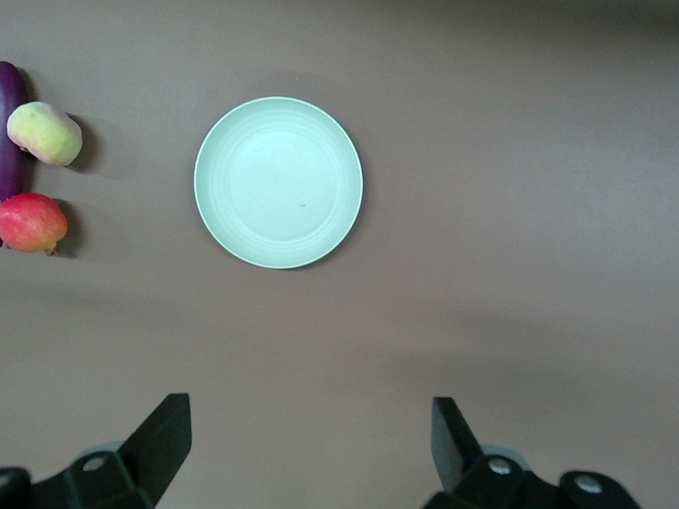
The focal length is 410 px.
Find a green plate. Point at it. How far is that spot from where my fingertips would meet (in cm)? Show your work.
Where the fingertips would meet: at (315, 405), depth ~ 16.4 cm
Green plate: at (278, 180), depth ~ 56.7 cm
Forward = object depth - fingertip depth = 56.7 - 16.4 = 40.3 cm
Right of the fingertips ~ -7.7 cm
Down from the fingertips ~ -16.4 cm
Distance = sqrt(forward**2 + right**2 + down**2) = sqrt(40.3**2 + (-7.7)**2 + (-16.4)**2) = 44.2 cm
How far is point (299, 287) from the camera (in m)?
0.595
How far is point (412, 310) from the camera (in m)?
0.594
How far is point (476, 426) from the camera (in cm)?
61.3
